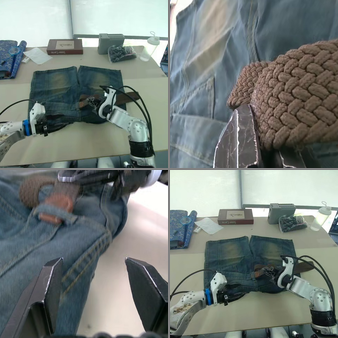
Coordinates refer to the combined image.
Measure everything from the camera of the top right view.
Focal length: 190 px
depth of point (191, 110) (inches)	11
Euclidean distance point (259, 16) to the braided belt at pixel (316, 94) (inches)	6
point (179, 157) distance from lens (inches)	9
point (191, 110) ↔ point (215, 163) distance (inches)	9
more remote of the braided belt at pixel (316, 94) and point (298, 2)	point (298, 2)
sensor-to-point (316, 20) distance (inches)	6
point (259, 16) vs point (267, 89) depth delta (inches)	5
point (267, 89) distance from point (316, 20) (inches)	4
